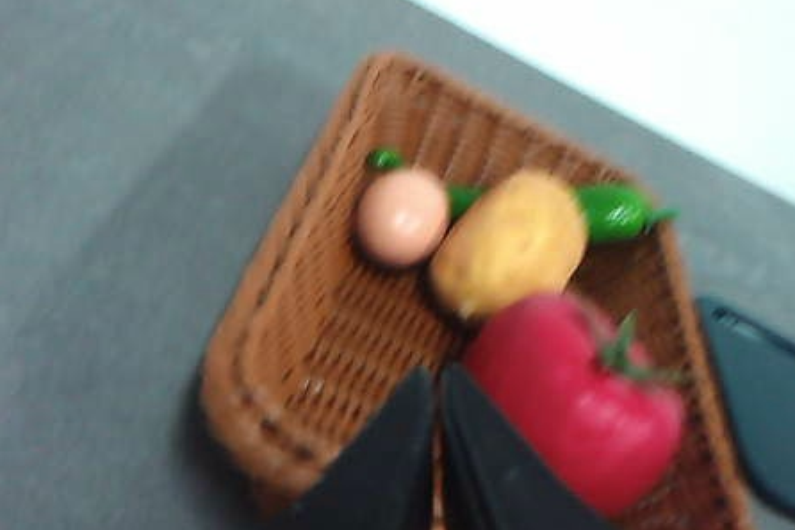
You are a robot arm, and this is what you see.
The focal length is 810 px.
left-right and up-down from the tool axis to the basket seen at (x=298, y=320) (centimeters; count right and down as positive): [-5.3, 7.8]
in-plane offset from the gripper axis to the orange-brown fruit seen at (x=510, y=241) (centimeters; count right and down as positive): [3.0, 6.9]
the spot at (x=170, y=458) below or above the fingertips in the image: below
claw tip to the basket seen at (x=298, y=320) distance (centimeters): 18.6
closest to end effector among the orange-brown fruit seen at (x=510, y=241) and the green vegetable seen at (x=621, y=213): orange-brown fruit
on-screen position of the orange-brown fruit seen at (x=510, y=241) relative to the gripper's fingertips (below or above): above
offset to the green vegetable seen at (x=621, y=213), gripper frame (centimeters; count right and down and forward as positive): [9.9, 9.2, 30.4]
